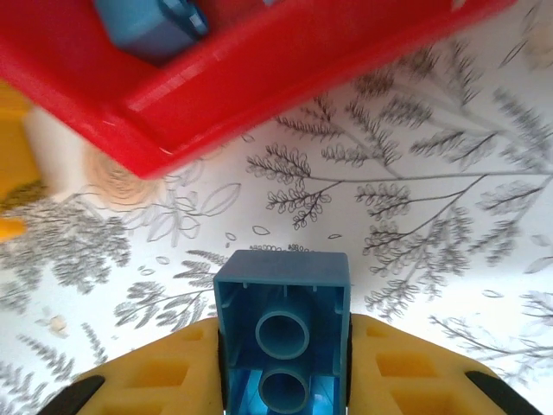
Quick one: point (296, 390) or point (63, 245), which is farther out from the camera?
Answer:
point (63, 245)
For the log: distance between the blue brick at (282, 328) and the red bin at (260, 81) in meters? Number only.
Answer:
0.066
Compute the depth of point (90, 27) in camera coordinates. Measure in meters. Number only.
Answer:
0.099
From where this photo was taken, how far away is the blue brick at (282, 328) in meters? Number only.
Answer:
0.088
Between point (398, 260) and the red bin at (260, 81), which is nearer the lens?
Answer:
red bin at (260, 81)
